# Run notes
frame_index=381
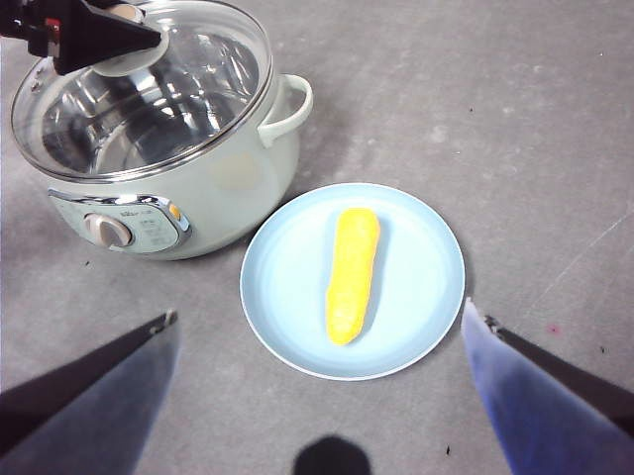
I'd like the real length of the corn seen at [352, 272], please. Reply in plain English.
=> Somewhere around 125 millimetres.
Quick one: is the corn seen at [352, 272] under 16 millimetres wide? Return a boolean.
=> False
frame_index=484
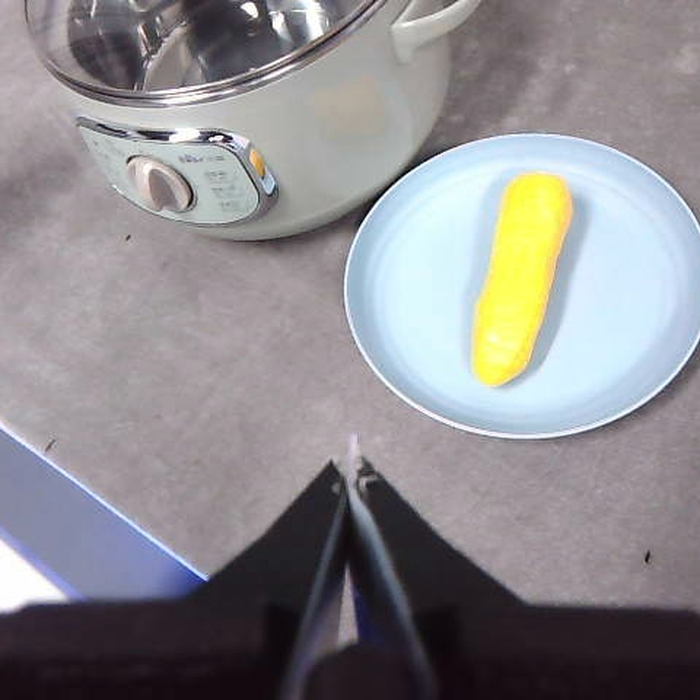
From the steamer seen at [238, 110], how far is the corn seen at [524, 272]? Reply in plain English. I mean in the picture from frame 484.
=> I'd say 172 millimetres.
